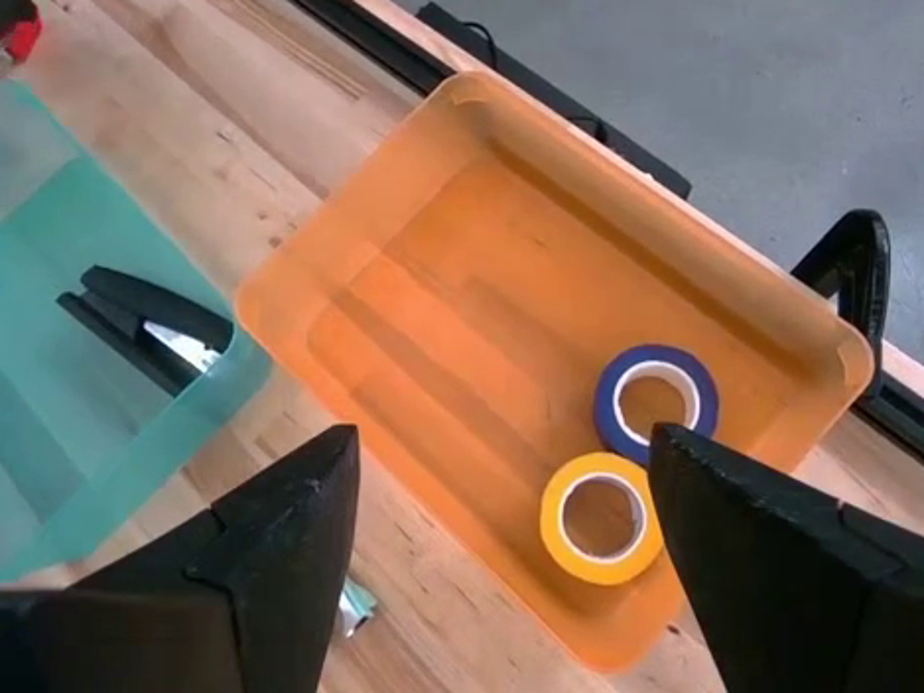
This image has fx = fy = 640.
three-part TCP move to the yellow tape roll seen at (603, 516): 0.068 m right / 0.147 m down / 0.183 m forward
the blue tape roll seen at (657, 400) from gripper fingertips: 0.257 m
the orange tray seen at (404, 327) sideways correction: 0.039 m left
TCP approach offset of the orange tray: 0.263 m
